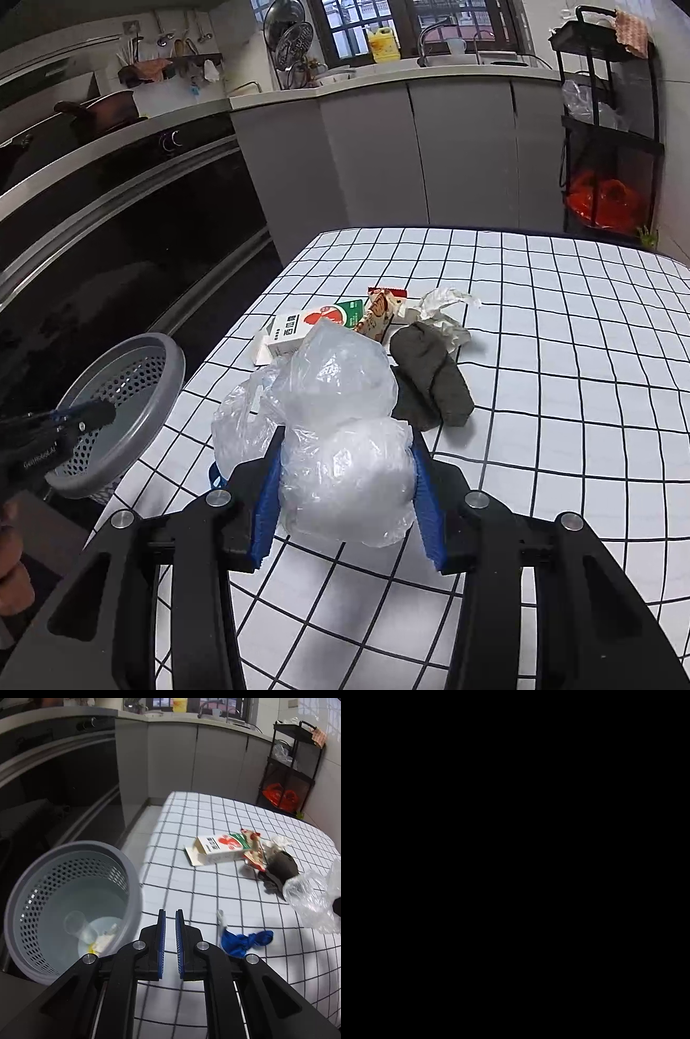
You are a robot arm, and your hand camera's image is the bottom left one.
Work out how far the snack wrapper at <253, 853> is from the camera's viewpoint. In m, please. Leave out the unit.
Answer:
0.259
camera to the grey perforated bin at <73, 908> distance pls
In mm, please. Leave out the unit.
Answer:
357
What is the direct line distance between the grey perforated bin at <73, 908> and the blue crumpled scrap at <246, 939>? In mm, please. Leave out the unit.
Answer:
396
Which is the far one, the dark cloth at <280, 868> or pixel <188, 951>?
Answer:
dark cloth at <280, 868>
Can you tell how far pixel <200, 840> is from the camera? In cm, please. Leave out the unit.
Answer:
29.1
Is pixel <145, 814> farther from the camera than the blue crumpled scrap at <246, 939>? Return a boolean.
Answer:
True
